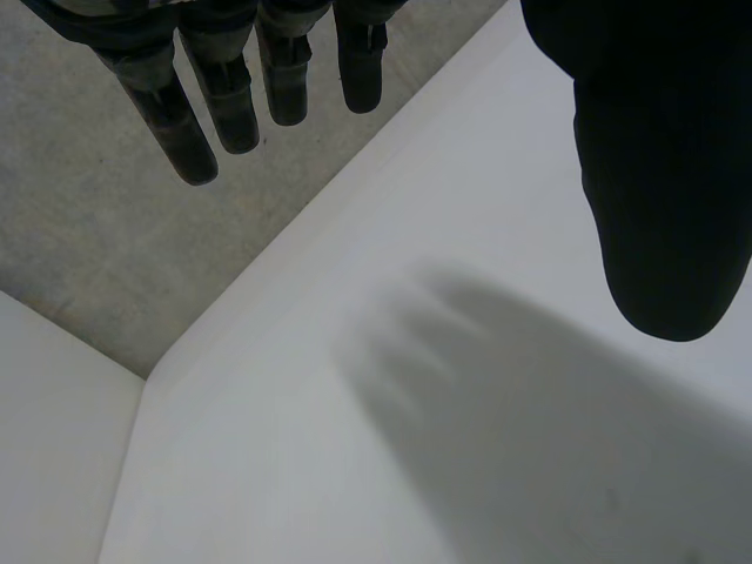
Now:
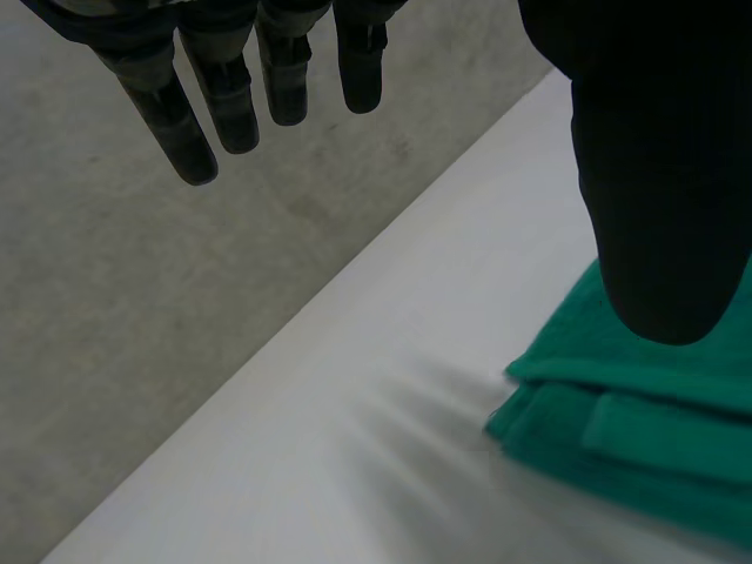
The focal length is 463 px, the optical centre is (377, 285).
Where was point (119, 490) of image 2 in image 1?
[224, 294]
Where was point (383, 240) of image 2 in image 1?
[472, 46]
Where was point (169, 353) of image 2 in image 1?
[259, 168]
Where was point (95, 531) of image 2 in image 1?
[211, 323]
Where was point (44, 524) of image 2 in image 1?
[165, 320]
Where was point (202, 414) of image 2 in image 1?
[294, 226]
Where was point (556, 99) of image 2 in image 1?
out of view
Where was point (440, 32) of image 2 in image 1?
out of view
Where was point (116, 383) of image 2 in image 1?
[213, 196]
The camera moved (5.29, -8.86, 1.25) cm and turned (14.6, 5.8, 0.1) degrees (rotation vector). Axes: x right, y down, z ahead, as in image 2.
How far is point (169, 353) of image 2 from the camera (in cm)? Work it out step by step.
Same point in image 1: (259, 168)
Lens distortion: small
Without the rotation = (259, 168) rotated by (-14.6, -5.8, -0.1) degrees = (212, 287)
Shift in y = 287 - 353 = -66 px
Pixels from centre = 287 - 285 = 2 px
Depth = (focal length * move down - pixels from centre * move ahead) / shift = (463 * (-8.86) - 2 * 1.25) / (-66) = (-4102.18 - 2.5) / (-66) = -4104.68 / (-66) = 62.2 cm
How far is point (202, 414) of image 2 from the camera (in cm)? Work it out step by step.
Same point in image 1: (294, 226)
Lens distortion: small
Without the rotation = (294, 226) rotated by (-14.6, -5.8, -0.1) degrees = (244, 345)
Shift in y = 345 - 414 = -69 px
Pixels from centre = 345 - 285 = 60 px
Depth = (focal length * move down - pixels from centre * move ahead) / shift = (463 * (-8.86) - 60 * 1.25) / (-69) = (-4102.18 - 75) / (-69) = -4177.18 / (-69) = 60.5 cm
